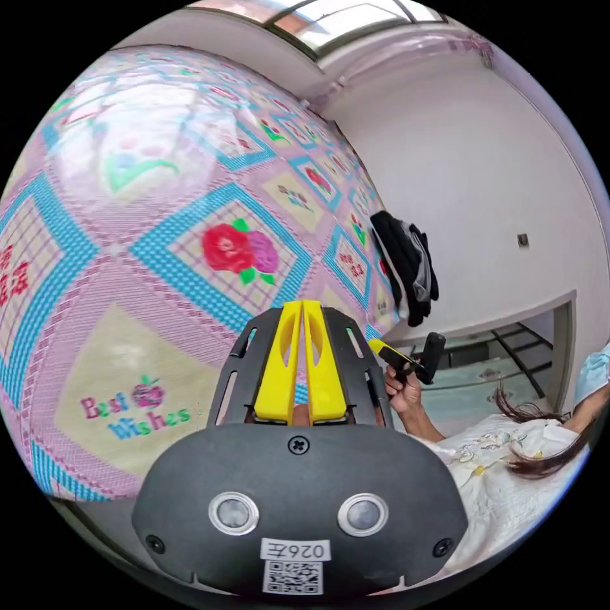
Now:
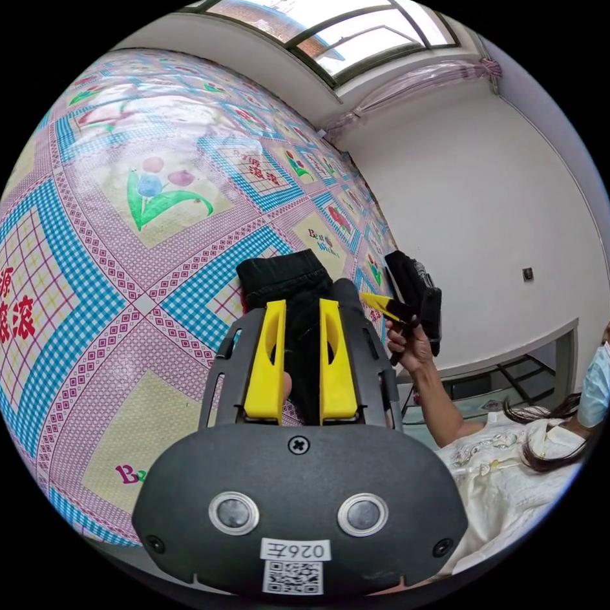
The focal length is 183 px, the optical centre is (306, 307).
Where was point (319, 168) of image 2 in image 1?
[298, 134]
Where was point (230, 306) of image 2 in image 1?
[190, 248]
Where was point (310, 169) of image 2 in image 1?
[287, 135]
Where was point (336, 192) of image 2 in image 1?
[316, 155]
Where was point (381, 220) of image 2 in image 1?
[370, 186]
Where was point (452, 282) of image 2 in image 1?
[445, 247]
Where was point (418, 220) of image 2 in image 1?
[408, 184]
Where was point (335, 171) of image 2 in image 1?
[317, 137]
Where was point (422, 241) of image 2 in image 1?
[413, 205]
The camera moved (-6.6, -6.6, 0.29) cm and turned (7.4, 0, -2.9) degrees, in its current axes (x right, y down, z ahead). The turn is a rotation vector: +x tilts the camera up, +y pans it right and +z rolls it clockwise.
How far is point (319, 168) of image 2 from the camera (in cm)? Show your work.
Match in image 1: (298, 134)
Lens distortion: too large to triangulate
Depth by eye ≈ 79.0 cm
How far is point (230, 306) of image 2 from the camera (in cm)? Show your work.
Match in image 1: (190, 248)
Lens distortion: too large to triangulate
Depth by eye ≈ 24.6 cm
